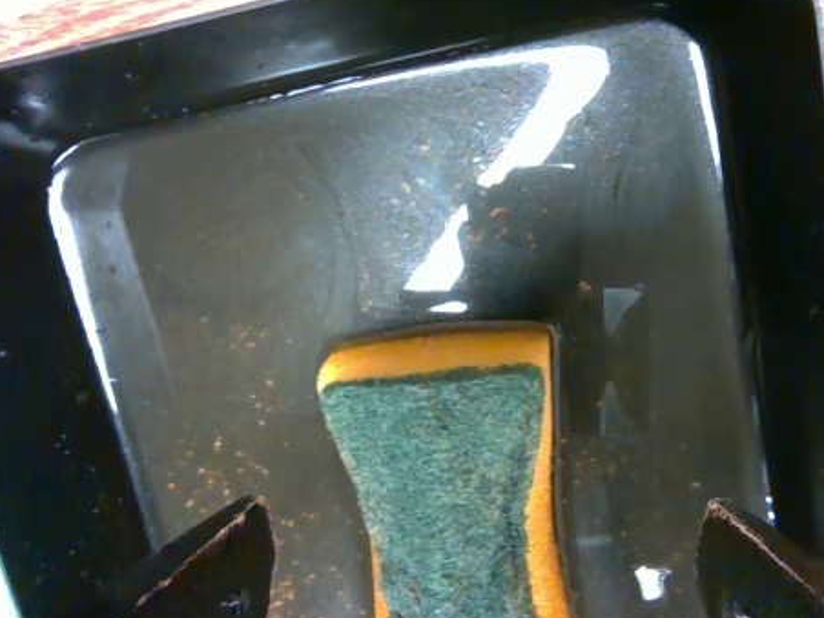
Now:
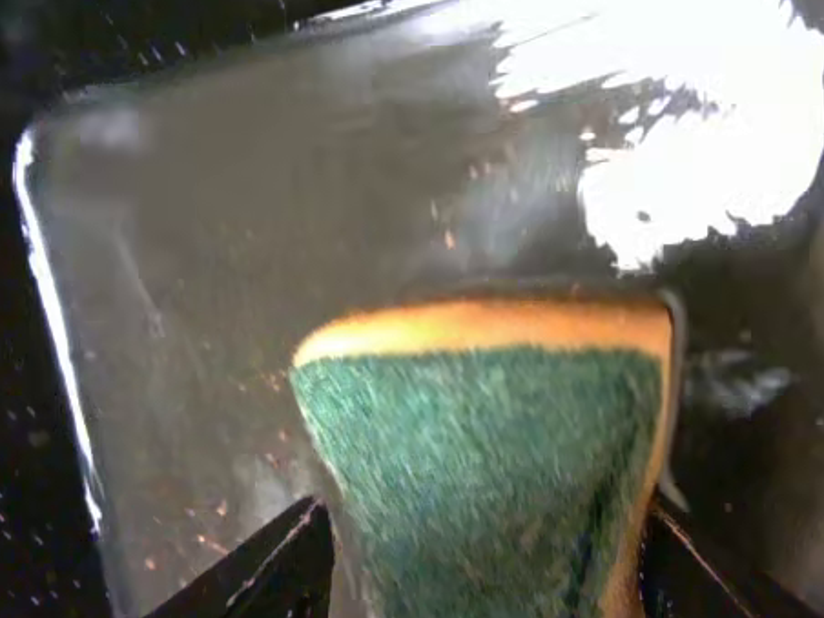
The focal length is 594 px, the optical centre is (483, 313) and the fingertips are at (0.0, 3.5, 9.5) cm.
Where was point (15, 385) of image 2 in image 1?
[64, 360]
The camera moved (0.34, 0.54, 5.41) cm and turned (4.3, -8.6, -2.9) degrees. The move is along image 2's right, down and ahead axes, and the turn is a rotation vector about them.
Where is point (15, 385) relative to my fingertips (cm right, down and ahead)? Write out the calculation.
Same point in image 1: (64, 360)
Lens distortion: small
Corrected for the turn = (64, 360) rotated by (-4.3, 8.6, 2.9) degrees = (181, 382)
Shift in x = 181 - 15 = 166 px
Pixels from centre = 181 - 483 = -302 px
Depth = (focal length * move right - pixels from centre * move ahead) / shift = (594 * 0.34 - (-302) * 5.41) / 166 = (201.96 - (-1633.82)) / 166 = 1835.78 / 166 = 11.1 cm
Right of the camera: about -8.9 cm
Down from the camera: about 1.4 cm
Offset = (right, down, depth) - fingertips = (-8.9, 1.4, 11.1) - (0.0, 3.5, 9.5) = (-8.9, -2.1, 1.6) cm
Between the fingers? no
